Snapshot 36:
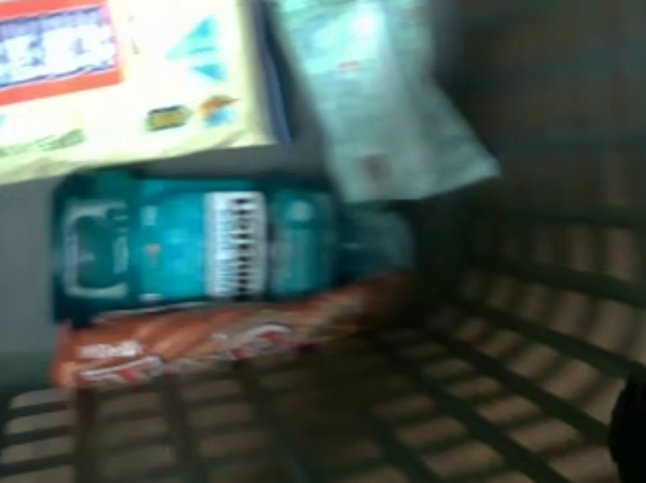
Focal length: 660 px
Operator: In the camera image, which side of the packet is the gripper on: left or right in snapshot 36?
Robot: right
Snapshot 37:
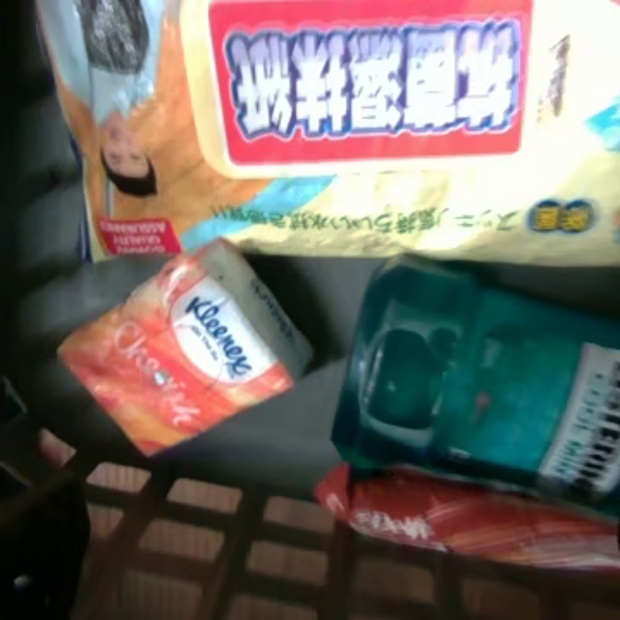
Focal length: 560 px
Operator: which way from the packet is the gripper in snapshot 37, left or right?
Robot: right
